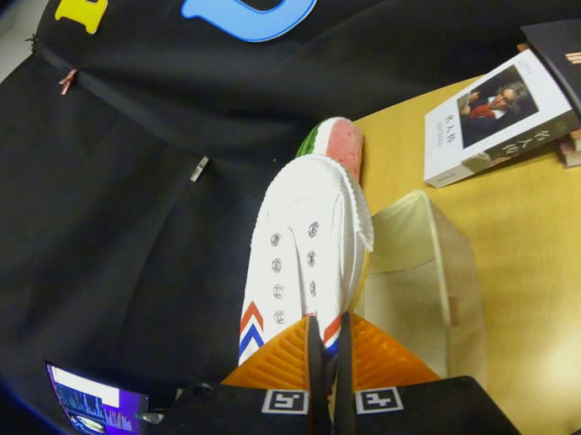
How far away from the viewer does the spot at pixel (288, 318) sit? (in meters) 0.144 m
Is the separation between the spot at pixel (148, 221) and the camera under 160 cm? yes
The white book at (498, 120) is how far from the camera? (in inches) 10.9 in
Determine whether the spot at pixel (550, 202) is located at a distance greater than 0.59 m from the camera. no
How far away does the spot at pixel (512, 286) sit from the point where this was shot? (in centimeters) 25.3 cm
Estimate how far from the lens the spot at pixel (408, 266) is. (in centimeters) 36.9 cm
